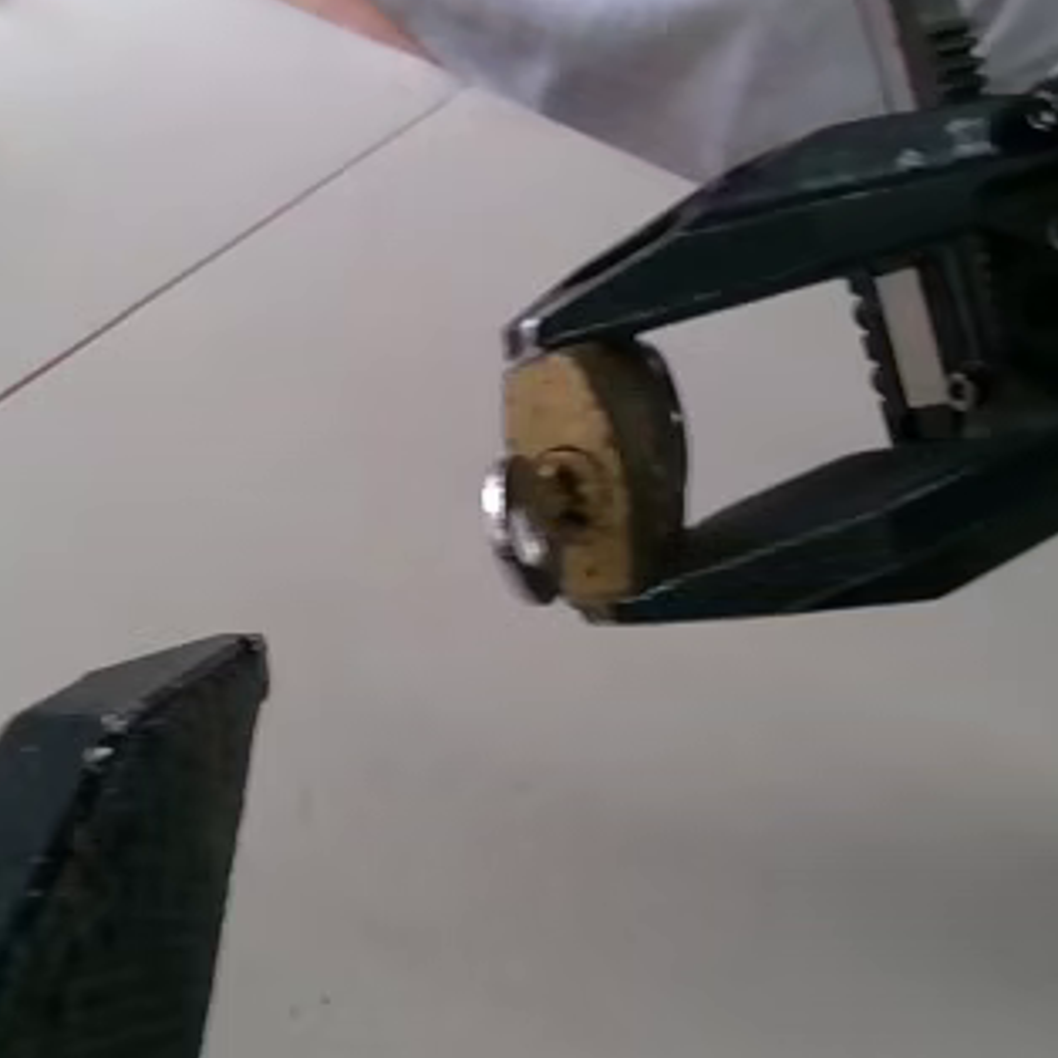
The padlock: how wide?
19 millimetres
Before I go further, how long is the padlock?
27 millimetres
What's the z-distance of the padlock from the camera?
127 millimetres
